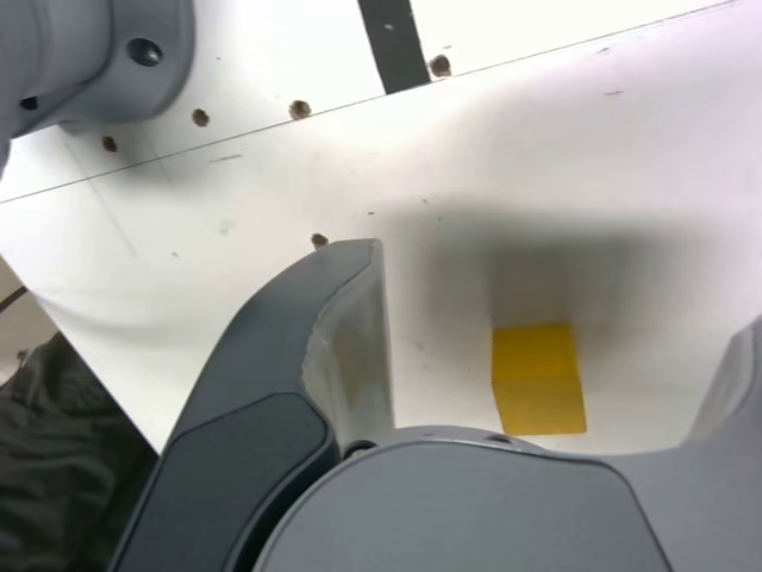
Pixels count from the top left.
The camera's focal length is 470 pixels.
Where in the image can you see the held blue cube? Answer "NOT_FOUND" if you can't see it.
NOT_FOUND
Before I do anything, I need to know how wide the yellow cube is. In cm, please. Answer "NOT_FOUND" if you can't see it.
4.0
